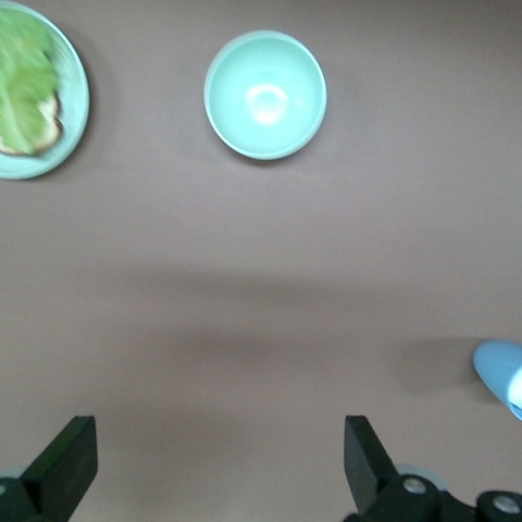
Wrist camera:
Prompt: If the end effector should aim straight at the green bowl at pixel (264,91), what in-plane move is needed in cm? Leave out the unit. Count left and down as positive.
Response: -3.0, -24.2

Prompt: How far is it, along the gripper's heading, from the fingertips to the green bowl at pixel (264,91) in cm? Leave out the unit.
Response: 36.8

